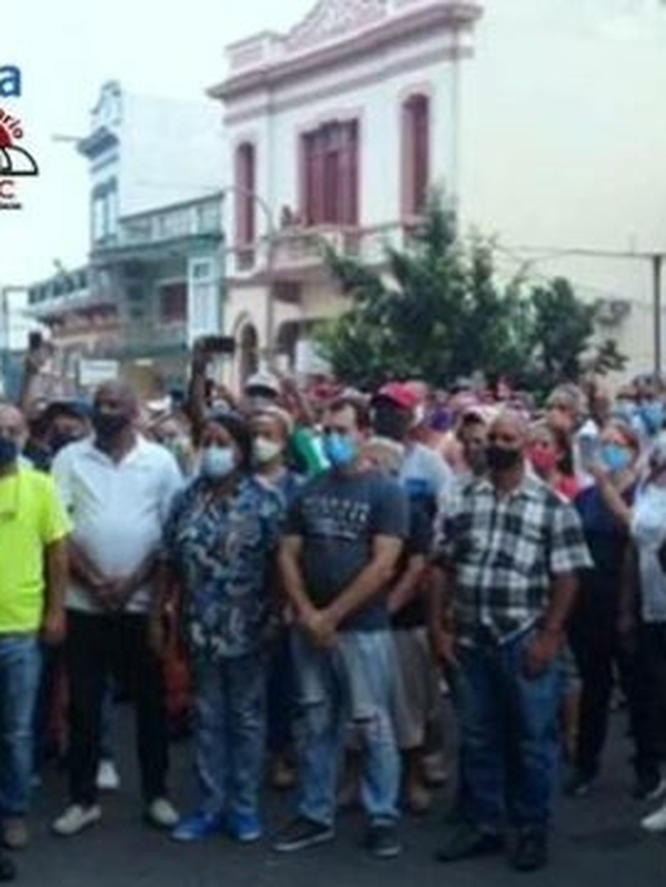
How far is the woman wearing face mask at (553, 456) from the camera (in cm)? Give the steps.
Edge pixels: (549, 422), (565, 499)
Real span ≈ 37.6 cm
Span in pixels = √((565 − 549)² + (499 − 422)²) = 79 px
Focal length ≈ 1730 px
Distance from the camera = focal length × real span ÷ span in pixels = 1730 × 37.6 ÷ 79 = 823.4 cm
